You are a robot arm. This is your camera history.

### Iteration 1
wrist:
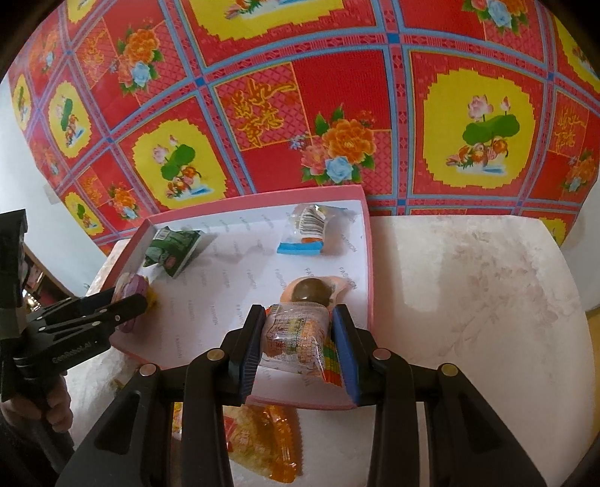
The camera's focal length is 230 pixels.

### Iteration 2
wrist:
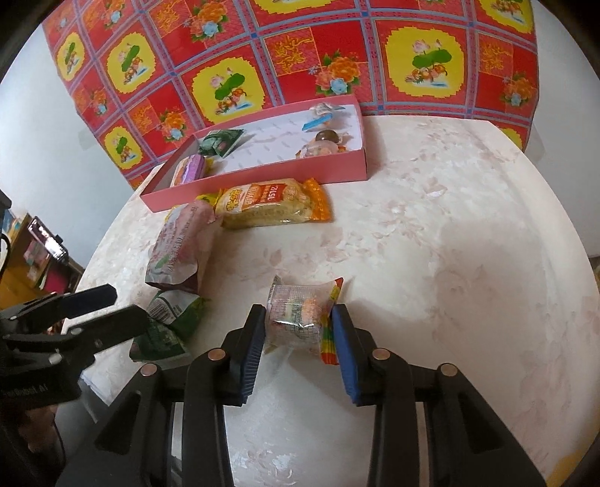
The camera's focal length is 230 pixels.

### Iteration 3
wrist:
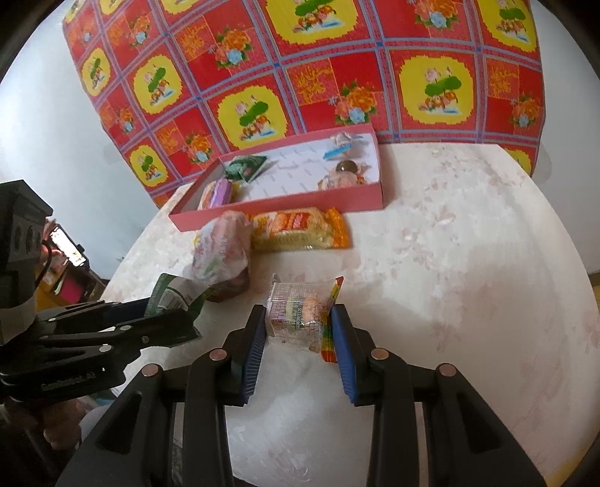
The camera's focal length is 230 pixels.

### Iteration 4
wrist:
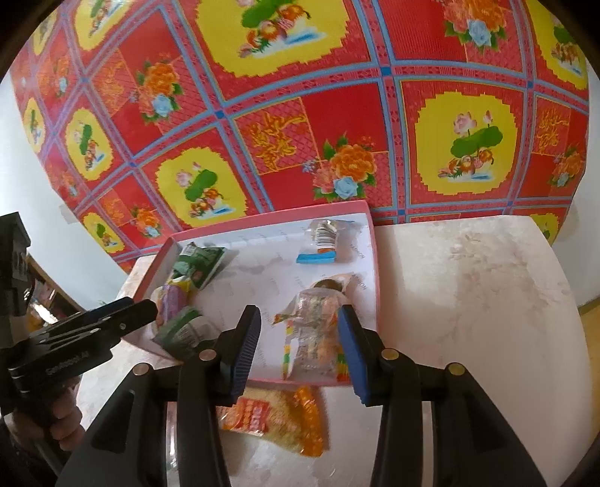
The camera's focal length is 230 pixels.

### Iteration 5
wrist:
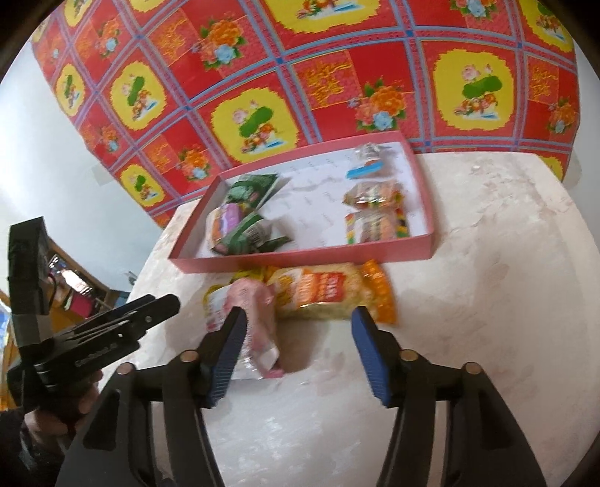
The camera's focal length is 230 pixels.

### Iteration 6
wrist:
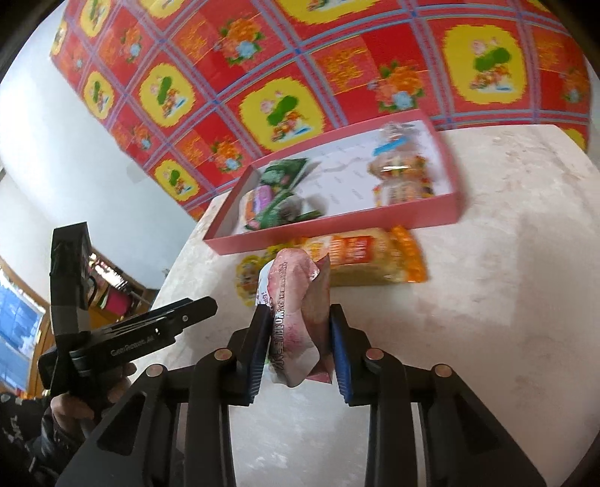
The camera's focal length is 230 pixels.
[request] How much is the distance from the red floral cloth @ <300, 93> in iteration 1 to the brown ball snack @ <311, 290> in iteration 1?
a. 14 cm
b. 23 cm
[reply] a.
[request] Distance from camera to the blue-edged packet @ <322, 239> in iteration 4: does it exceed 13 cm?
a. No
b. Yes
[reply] b.
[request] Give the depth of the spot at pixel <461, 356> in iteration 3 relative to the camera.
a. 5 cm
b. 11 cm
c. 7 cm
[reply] b.
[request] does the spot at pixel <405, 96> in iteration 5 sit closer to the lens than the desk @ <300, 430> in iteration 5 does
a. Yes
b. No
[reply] b.
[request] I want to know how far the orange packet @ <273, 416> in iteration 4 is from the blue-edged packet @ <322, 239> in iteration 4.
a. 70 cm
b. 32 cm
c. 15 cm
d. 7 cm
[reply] c.
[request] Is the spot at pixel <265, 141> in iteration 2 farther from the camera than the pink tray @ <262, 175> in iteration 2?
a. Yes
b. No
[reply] a.
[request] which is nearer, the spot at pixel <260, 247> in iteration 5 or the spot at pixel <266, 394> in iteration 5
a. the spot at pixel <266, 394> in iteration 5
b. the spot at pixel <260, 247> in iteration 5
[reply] a.
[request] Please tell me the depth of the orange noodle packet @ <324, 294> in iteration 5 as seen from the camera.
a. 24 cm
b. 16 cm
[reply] b.
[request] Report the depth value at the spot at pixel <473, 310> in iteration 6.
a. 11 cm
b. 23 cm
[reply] a.
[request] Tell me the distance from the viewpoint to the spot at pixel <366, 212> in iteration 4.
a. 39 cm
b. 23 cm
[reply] b.
